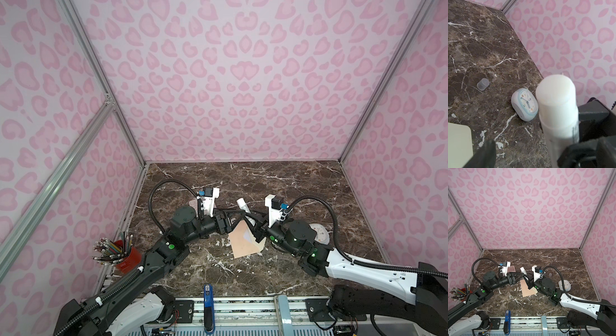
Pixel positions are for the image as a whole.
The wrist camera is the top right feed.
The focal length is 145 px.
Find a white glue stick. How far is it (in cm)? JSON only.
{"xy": [556, 105], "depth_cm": 7.9}
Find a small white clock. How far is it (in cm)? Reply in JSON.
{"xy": [524, 104], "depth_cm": 47.0}
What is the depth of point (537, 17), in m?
0.801
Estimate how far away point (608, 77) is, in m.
0.697
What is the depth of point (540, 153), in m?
0.462
